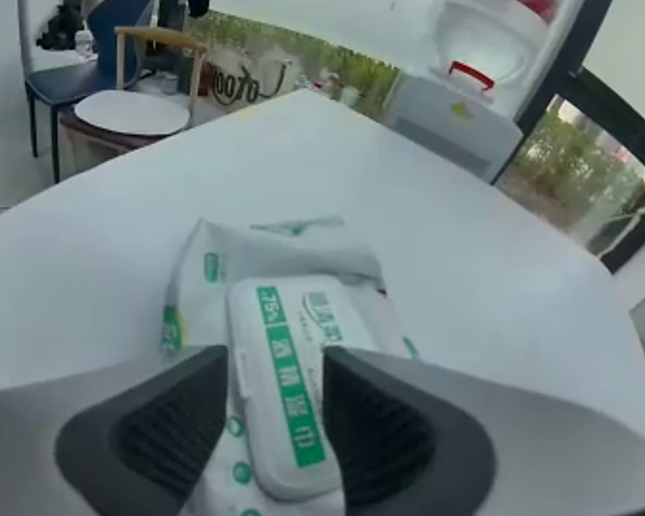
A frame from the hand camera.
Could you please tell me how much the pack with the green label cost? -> I'm afraid the photo doesn't show what the pack cost.
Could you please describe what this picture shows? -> Two dark gripper fingers are positioned over a white and green pack of wipes on a white table, with chairs and windows in the background.
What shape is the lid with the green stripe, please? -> A rectangle with rounded corners.
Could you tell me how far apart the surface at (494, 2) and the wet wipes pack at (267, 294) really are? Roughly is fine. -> approx. 0.71m
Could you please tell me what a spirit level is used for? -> A spirit level is used to check whether a surface is perfectly horizontal or vertical.
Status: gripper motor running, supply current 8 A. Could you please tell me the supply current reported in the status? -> It is 8 A.
